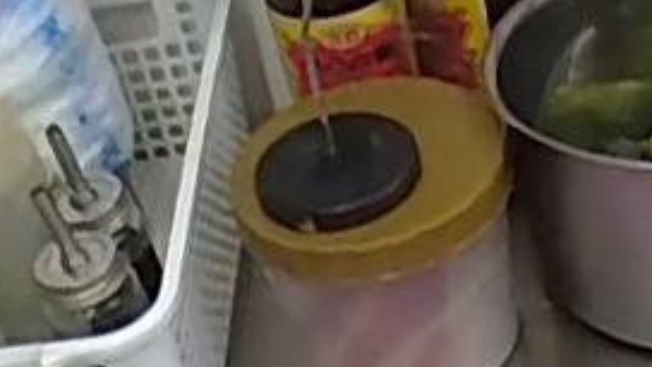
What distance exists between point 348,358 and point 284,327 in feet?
0.114

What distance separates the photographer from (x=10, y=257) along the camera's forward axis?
62.1cm

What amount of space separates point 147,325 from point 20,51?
156 millimetres

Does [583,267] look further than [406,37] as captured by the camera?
No

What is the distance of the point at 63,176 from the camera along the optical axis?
610mm

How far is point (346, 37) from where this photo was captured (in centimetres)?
68.1

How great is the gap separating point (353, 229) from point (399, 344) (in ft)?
0.276

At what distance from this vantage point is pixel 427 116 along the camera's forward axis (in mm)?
667

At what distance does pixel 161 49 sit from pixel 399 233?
249mm

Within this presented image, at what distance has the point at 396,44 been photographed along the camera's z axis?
68.5cm

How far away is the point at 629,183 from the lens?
1.868 ft

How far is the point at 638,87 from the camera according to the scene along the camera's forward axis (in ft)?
2.507

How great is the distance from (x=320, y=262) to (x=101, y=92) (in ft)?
0.551

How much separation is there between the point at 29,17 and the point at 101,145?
77mm

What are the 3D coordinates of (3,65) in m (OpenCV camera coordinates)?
(-0.141, -0.051, 0.638)

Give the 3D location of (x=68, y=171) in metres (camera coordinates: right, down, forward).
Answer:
(-0.108, -0.005, 0.606)

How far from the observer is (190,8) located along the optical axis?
0.765 metres

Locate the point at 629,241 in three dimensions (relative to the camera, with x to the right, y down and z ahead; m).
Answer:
(0.133, 0.025, 0.604)

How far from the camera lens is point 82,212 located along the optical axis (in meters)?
0.622
